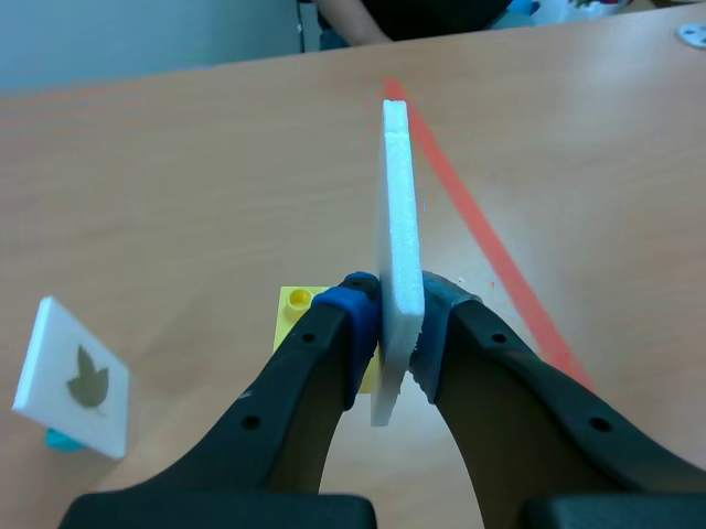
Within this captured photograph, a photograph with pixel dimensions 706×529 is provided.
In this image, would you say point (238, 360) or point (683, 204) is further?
point (683, 204)

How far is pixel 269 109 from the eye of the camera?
17.90 inches

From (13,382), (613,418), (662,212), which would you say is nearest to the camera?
(613,418)

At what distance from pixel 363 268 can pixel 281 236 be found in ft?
0.243

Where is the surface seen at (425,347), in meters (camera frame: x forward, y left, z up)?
(0.112, -0.018, -0.019)

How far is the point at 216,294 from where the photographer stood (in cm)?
32.5

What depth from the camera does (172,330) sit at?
0.308 meters

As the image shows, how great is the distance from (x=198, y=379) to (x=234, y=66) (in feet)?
1.247

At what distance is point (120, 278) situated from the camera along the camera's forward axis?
33.4 cm

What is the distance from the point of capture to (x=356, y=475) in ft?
0.833

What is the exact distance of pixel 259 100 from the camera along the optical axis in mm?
464

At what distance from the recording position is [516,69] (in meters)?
0.497

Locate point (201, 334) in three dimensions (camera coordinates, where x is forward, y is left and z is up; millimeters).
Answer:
(306, 110, -44)

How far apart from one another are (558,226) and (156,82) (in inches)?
17.71

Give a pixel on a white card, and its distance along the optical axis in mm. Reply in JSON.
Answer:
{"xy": [397, 197], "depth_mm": 99}

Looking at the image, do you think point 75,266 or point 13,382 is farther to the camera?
point 75,266

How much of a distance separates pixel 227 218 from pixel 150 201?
75 millimetres

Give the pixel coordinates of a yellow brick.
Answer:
[292,320]

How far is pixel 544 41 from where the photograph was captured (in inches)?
21.02
